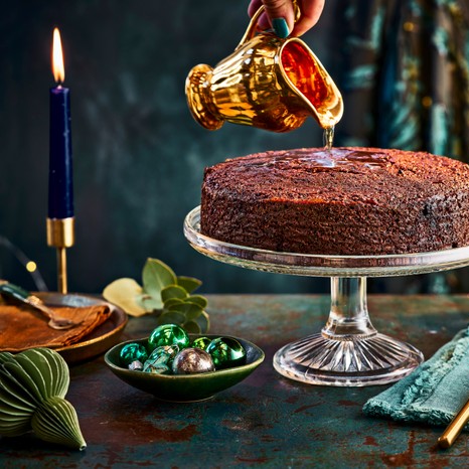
Operator: Need the green ceramic bowl's length.
1: 0.11 metres
2: 0.18 metres
Robot: 1: 0.11 metres
Operator: The navy blue candle — real length?
1: 0.16 metres
2: 0.29 metres
Robot: 1: 0.16 metres
Operator: Please determine how far apart the cake stand seen at <349, 303> and the folded cloth napkin seen at <462, 380> are.
1: 0.23 metres
2: 0.37 metres
3: 0.14 metres
4: 0.61 metres
Robot: 3: 0.14 metres
